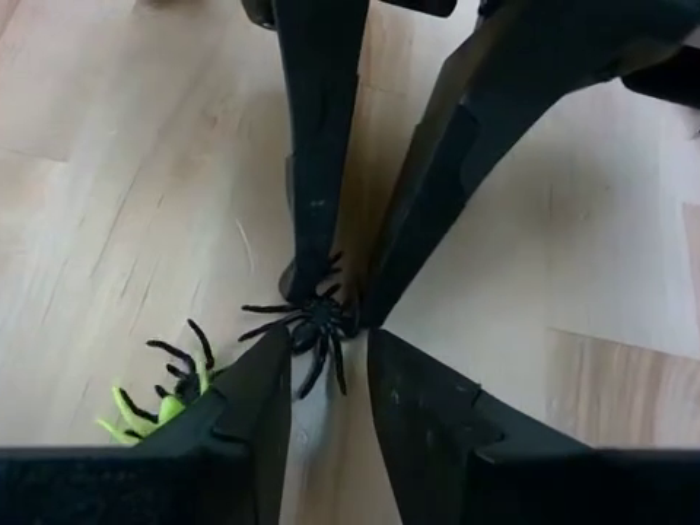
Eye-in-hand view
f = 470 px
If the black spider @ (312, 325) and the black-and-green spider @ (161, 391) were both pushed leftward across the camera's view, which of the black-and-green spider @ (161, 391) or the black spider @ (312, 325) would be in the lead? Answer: the black-and-green spider
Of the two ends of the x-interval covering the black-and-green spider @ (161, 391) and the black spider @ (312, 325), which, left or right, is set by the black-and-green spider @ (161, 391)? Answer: left
